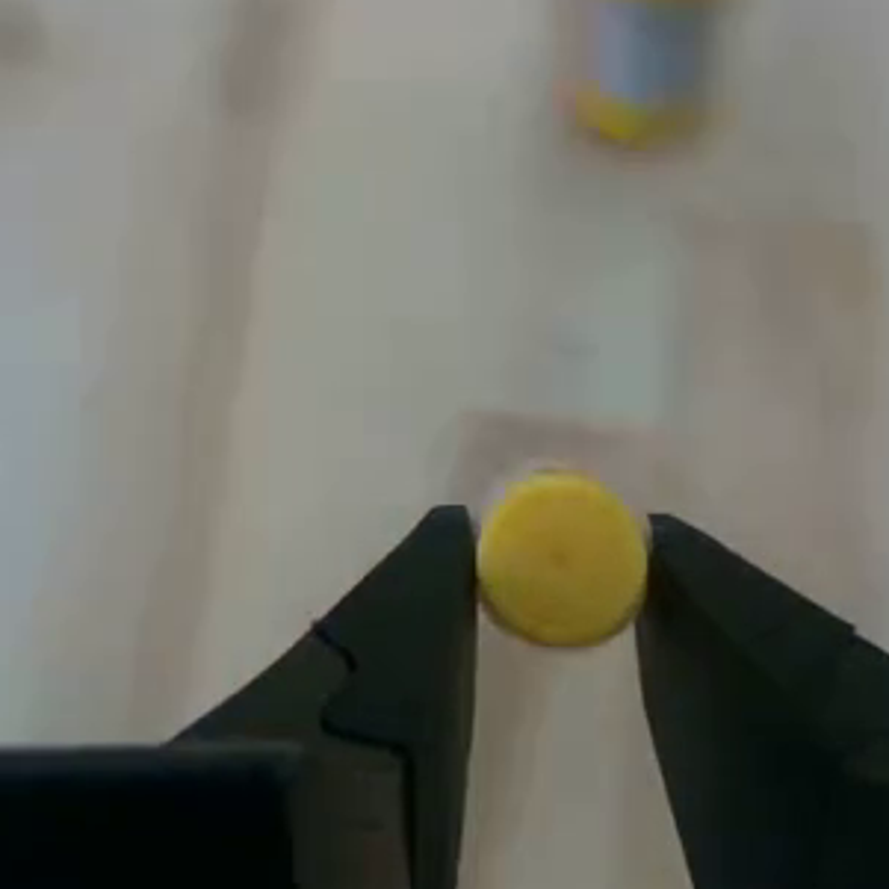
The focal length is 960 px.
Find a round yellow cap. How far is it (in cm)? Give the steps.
Pixel: (559, 539)
Endpoints: (562, 474), (562, 645)
Size in pixels = 645 − 474 = 171 px
Physical size ≈ 1.6 cm
Distance = focal length × physical size / size in pixels = 960 × 1.6 / 171 = 9.0 cm
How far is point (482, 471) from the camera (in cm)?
20.1
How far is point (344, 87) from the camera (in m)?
0.223
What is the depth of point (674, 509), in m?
0.194
